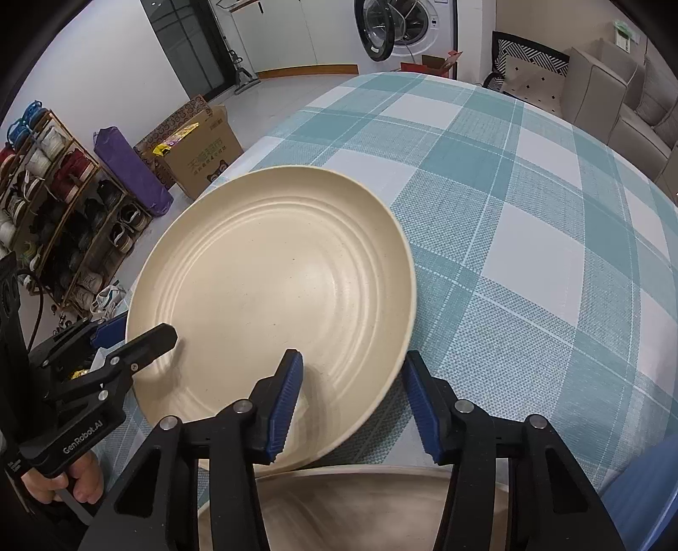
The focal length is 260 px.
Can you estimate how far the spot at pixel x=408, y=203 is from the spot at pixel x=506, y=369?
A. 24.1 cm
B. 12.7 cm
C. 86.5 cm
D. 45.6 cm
B
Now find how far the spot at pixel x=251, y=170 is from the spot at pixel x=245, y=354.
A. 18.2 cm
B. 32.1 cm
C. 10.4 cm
A
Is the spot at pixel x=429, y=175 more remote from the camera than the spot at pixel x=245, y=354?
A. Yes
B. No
A
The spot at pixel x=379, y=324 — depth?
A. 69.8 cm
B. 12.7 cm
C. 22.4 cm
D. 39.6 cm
B
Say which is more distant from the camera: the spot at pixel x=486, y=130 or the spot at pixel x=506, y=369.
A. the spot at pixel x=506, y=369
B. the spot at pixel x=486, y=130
B
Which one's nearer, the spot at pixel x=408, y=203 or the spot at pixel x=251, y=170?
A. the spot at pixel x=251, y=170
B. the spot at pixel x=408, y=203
B
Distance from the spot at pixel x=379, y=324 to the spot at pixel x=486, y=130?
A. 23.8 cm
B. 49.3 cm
A
